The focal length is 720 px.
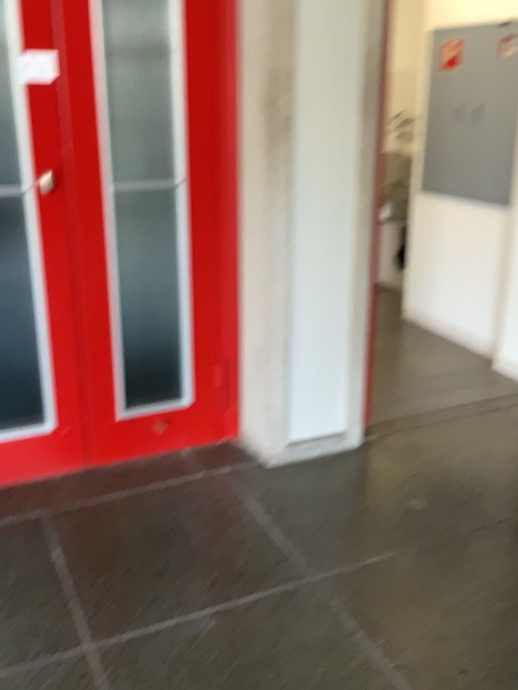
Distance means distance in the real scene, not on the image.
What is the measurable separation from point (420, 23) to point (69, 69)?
3027mm

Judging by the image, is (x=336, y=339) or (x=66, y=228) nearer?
(x=66, y=228)

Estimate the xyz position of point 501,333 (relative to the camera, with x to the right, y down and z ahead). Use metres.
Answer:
(1.26, -0.06, 3.78)

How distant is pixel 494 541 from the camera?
2367 mm

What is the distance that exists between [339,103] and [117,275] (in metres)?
1.00

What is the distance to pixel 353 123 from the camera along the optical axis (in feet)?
8.31

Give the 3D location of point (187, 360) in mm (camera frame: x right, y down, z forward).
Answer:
(-277, 57, 2823)

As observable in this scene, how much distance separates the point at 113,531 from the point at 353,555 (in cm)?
77

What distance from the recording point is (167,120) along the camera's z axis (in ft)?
8.29

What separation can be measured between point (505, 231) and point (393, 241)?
110 cm

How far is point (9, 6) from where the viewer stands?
7.13 ft

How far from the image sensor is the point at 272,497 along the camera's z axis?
260 cm

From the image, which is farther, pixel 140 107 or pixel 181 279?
pixel 181 279

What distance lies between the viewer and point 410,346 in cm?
409

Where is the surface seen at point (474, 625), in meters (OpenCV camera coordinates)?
(0.58, 0.76, 2.01)

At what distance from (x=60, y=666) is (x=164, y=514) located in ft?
2.30

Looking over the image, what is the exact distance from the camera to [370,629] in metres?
1.98

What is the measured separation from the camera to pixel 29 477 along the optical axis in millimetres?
2696

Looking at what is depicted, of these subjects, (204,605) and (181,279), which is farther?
(181,279)

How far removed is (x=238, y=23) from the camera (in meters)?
2.42

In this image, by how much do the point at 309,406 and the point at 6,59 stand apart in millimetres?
1645

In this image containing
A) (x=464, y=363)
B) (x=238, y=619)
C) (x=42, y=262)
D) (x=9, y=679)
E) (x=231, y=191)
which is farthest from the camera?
(x=464, y=363)

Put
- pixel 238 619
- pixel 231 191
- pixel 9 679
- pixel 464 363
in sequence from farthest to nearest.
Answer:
pixel 464 363, pixel 231 191, pixel 238 619, pixel 9 679
